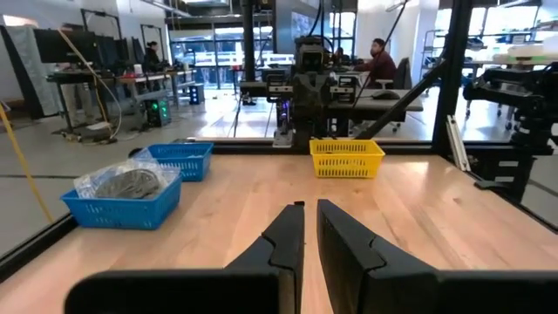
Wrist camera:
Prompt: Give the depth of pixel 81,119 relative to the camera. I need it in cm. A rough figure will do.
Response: About 387 centimetres

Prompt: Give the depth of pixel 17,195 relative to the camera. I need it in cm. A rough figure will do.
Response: About 223 centimetres

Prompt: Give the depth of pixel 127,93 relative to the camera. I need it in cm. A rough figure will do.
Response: About 399 centimetres

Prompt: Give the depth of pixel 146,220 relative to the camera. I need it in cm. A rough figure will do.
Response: About 43 centimetres

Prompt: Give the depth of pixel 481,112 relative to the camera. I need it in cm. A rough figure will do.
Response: About 370 centimetres

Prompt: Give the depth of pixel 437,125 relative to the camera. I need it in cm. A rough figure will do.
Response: About 71 centimetres

